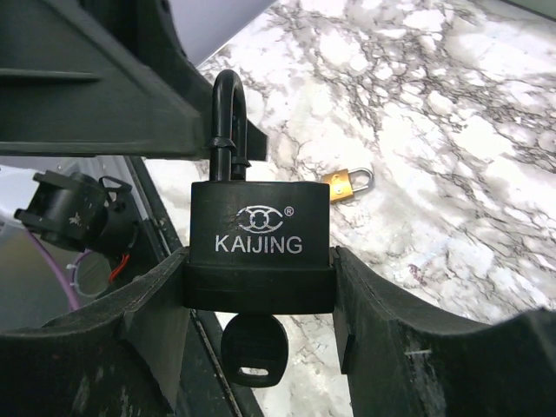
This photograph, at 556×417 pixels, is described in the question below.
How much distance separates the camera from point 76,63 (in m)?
0.104

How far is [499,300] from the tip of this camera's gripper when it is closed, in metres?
0.259

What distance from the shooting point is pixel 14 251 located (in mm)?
611

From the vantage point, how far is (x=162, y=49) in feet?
0.622

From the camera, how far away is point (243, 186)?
4.80 inches

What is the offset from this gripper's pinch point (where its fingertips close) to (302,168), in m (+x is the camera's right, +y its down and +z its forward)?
(0.034, -0.075, 0.294)

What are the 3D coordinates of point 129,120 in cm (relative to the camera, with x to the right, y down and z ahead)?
(-4.7, -2.8, 10.5)

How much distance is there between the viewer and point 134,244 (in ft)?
1.626

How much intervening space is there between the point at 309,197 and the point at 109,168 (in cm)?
58.6

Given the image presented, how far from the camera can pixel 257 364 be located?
129 millimetres

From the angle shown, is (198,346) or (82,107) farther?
(198,346)

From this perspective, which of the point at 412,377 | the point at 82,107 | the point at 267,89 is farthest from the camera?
the point at 267,89

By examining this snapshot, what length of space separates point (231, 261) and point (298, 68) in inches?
18.43

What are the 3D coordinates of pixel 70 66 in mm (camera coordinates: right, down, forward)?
(-65, -45, 104)

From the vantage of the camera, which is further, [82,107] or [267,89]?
[267,89]

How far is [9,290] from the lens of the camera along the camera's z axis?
0.571 meters

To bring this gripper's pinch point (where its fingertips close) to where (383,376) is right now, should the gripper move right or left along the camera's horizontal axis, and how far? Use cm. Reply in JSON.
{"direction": "right", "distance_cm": 3.1}

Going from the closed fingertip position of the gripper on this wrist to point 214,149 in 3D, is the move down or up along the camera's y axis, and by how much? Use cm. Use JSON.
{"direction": "up", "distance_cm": 4.3}

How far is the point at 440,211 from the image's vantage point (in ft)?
1.154

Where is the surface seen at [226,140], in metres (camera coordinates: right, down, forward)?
(-0.021, -0.027, 0.133)

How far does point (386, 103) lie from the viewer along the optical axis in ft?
1.418

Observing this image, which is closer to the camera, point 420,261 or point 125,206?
point 420,261

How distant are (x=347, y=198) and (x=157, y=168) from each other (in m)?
0.326

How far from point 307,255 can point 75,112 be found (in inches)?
3.52

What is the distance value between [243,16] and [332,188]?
0.457 metres

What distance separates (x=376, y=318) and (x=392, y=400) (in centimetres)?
1.8

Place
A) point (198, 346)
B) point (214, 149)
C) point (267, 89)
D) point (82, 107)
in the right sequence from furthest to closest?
1. point (267, 89)
2. point (198, 346)
3. point (214, 149)
4. point (82, 107)
